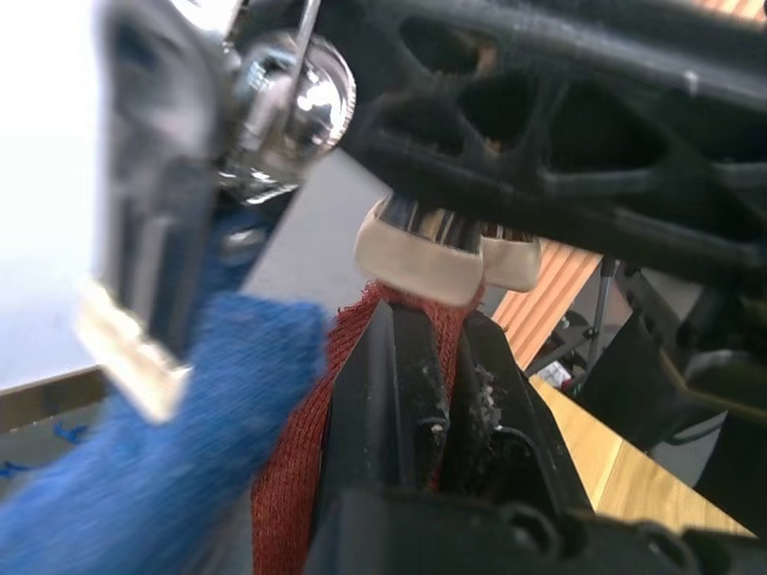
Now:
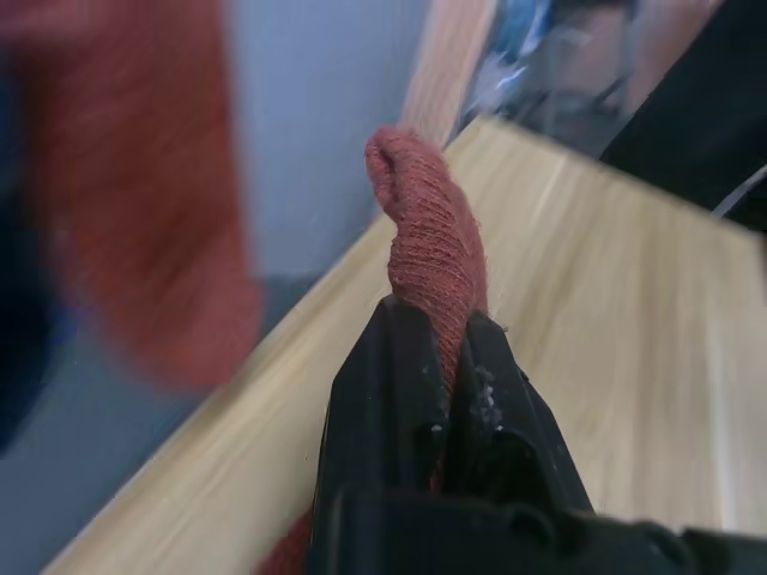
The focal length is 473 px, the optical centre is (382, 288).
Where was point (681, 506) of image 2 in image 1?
out of view
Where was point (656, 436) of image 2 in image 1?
out of view
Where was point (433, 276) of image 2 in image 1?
moved
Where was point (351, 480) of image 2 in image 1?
on the gripper
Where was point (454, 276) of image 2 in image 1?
moved
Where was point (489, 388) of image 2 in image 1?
on the gripper
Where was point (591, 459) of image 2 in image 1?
out of view
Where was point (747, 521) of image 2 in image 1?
out of view
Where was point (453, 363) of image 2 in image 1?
on the gripper
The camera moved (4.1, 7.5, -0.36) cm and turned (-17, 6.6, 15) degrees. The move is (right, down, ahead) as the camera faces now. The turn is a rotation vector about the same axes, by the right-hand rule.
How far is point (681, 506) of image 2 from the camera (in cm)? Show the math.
Match in image 1: out of view, so can't triangulate
Estimated depth ~ 22.5 cm
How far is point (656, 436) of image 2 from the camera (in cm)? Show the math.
Match in image 1: out of view, so can't triangulate
Estimated depth ~ 25.0 cm
